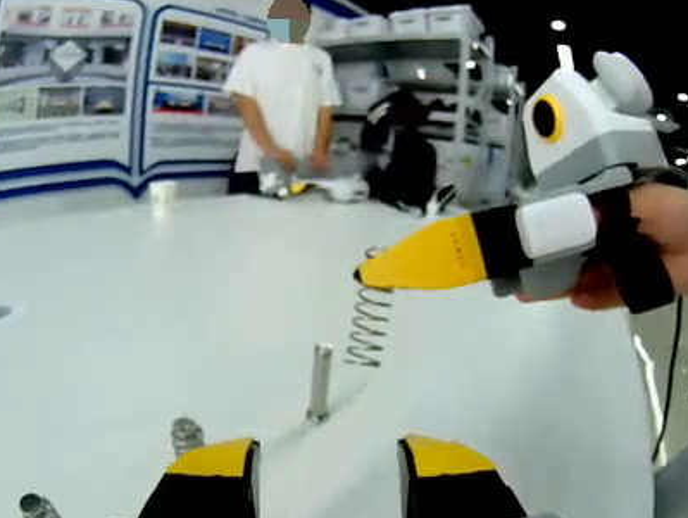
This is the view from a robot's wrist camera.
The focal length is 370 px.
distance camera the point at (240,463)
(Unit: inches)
Close to 3.3 inches.
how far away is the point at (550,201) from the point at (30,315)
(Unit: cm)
47.3 centimeters
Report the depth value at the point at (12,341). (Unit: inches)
I'd estimate 9.6 inches.
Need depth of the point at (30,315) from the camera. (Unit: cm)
It's 29.6 centimeters away.
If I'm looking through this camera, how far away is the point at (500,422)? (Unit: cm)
I'd estimate 24.7 centimeters.
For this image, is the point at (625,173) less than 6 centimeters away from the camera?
no
